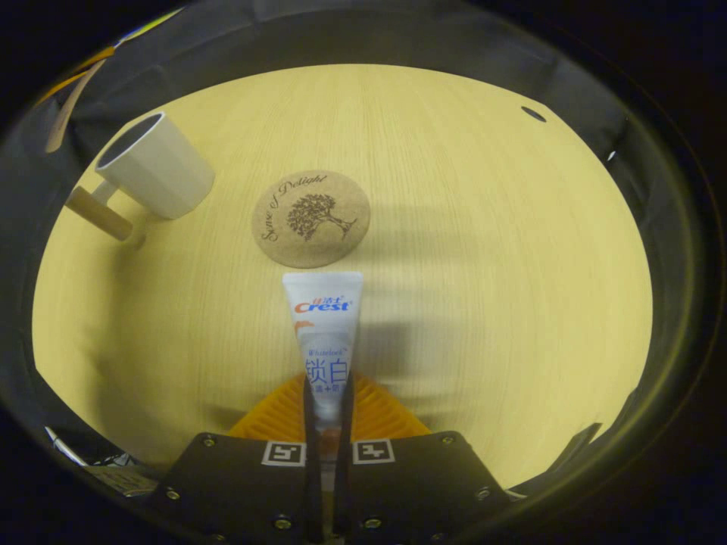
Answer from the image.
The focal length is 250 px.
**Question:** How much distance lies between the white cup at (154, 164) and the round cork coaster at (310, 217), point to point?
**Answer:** Approx. 119 mm

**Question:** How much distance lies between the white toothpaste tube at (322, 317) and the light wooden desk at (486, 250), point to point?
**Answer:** Approx. 120 mm

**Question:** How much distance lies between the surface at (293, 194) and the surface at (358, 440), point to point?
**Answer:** Approx. 162 mm

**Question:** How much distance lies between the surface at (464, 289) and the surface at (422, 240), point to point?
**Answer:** Approx. 45 mm

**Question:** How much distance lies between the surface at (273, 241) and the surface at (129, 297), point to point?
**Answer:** Approx. 146 mm

